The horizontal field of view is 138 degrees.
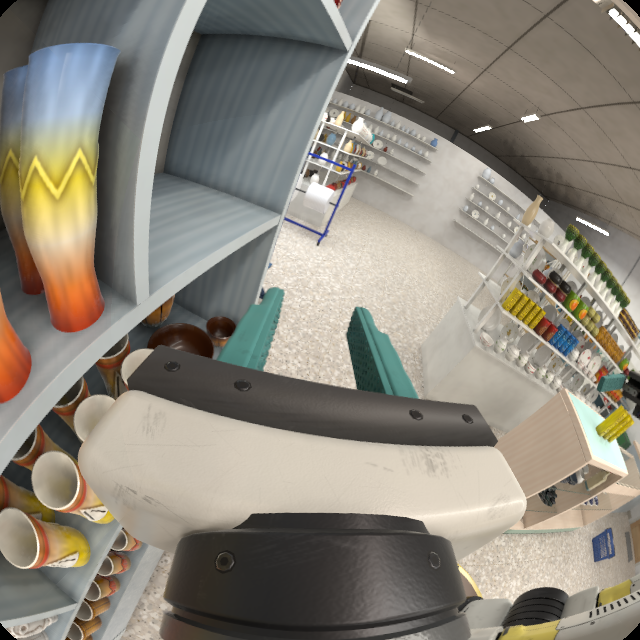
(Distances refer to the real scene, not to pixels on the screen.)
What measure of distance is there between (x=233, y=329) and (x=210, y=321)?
0.223 ft

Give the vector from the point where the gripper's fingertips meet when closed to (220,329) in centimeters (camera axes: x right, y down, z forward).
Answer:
(-28.1, 3.2, 53.5)

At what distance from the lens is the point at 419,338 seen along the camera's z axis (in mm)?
2745

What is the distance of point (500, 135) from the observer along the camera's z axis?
17.517ft

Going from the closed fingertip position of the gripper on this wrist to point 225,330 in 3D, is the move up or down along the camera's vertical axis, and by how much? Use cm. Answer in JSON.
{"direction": "down", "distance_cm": 3.5}

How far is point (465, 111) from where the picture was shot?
17.231 ft

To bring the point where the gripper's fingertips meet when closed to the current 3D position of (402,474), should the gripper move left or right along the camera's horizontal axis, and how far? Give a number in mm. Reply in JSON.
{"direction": "right", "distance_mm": 21}

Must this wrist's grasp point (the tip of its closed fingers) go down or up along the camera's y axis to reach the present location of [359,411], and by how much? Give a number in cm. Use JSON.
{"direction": "down", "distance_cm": 3.0}

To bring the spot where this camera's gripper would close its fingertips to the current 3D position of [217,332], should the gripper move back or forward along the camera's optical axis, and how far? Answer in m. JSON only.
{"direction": "forward", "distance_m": 0.533}

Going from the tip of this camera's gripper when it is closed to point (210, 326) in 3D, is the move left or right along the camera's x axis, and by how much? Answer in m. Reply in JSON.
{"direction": "left", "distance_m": 0.298}

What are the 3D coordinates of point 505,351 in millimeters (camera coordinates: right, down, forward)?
(1471, 250, 1743)

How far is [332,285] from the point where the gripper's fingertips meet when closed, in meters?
2.714

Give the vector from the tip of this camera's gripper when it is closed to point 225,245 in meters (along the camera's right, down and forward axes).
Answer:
(-0.133, -0.102, 0.168)

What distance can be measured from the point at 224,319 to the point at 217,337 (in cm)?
7.8

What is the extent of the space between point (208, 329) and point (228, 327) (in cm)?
6.7

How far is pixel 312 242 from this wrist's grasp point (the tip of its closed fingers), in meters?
3.542

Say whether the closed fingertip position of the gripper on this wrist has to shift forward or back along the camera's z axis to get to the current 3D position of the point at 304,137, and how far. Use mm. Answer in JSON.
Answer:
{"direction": "forward", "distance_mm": 234}

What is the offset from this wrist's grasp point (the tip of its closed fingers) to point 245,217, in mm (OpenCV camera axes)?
(-134, -183, 265)

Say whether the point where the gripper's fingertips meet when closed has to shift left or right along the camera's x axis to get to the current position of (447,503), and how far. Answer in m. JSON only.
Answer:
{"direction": "right", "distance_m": 0.030}

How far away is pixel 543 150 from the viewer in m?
4.127
